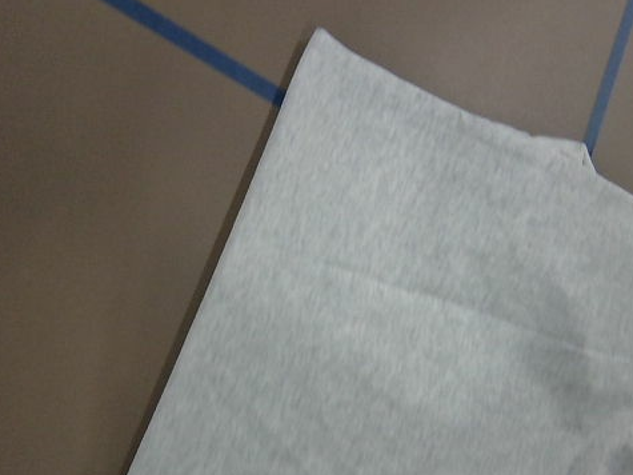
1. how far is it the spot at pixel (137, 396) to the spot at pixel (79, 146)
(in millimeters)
about 119 mm
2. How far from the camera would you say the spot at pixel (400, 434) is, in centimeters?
about 31.1 cm
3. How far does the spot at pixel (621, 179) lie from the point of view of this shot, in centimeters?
about 39.4 cm
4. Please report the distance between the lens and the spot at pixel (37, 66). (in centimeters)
about 29.6 cm
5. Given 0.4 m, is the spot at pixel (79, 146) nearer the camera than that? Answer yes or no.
yes
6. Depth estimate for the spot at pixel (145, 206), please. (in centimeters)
about 29.8 cm
